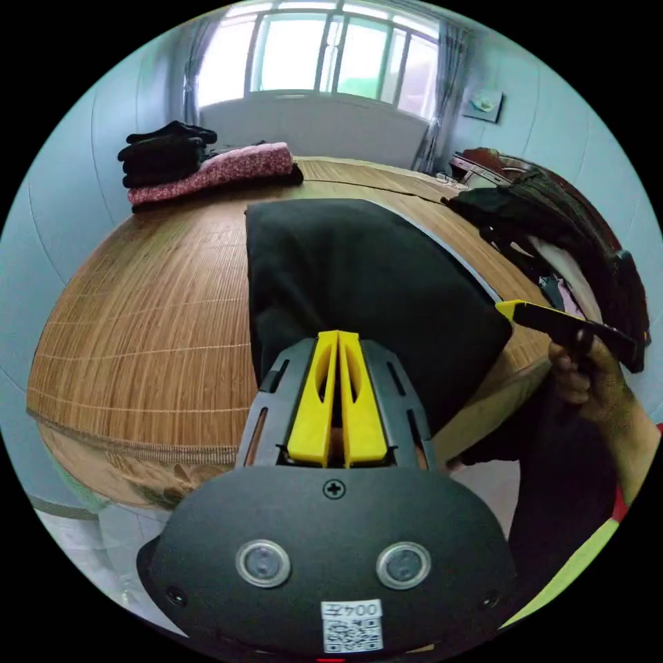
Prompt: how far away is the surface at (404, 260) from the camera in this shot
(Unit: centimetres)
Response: It's 22.2 centimetres away.

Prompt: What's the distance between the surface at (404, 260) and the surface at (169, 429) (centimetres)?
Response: Approximately 31.8 centimetres.

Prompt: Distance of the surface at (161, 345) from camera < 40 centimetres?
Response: yes

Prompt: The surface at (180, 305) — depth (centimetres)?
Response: Looks like 21.5 centimetres.

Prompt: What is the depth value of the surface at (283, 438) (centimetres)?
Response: It's roughly 6.4 centimetres from the lens.

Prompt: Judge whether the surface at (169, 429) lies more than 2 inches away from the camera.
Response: yes

